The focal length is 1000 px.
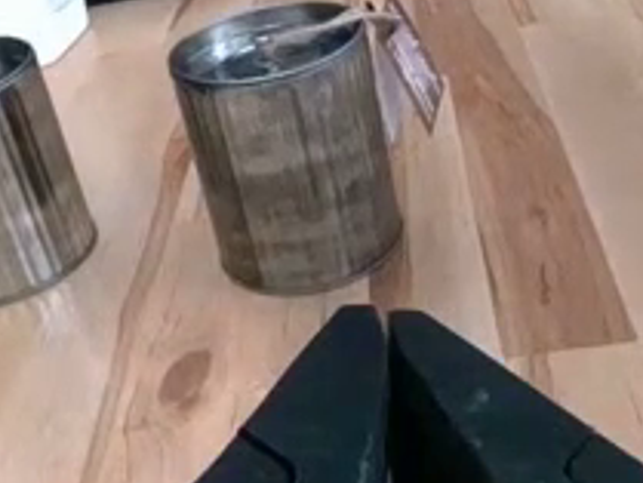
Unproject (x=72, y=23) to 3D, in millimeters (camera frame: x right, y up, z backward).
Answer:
(-168, 148, -667)

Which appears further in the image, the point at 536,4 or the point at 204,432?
the point at 536,4

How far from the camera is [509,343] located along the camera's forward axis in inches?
13.32

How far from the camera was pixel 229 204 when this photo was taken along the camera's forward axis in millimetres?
371

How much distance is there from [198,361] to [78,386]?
44 mm

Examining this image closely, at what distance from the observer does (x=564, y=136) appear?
17.74 inches

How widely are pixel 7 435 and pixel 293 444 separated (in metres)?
0.296

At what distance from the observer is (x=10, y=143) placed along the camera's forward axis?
0.390 metres

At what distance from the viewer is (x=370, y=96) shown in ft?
1.201

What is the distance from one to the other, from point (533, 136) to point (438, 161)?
45 mm

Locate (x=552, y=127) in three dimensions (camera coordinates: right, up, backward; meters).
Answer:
(0.105, 0.052, -0.459)

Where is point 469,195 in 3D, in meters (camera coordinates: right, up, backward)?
(0.061, 0.020, -0.422)

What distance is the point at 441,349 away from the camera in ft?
0.308

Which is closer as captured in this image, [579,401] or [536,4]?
[579,401]

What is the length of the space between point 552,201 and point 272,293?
0.119 m

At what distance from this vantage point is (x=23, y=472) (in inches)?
12.96

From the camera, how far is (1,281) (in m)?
0.413

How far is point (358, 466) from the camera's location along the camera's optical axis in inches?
2.79

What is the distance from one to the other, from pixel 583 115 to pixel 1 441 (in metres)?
0.288
